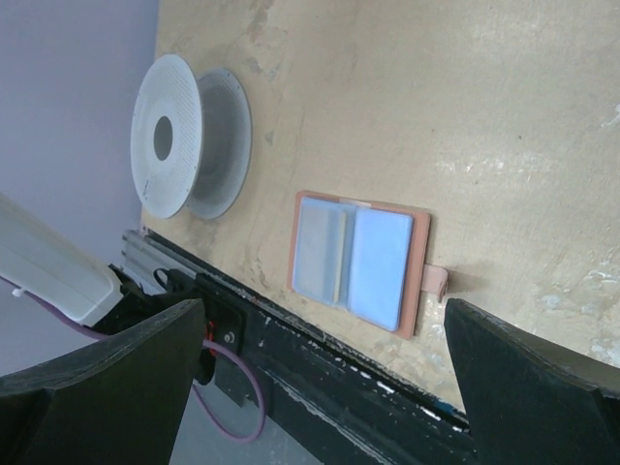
From the lens, the point at (220, 263) is about 22.0in away.
The range from the camera to the point at (178, 71) is 19.4in.
A string stretched from the point at (525, 209) to the point at (21, 185) would measure 27.6in.
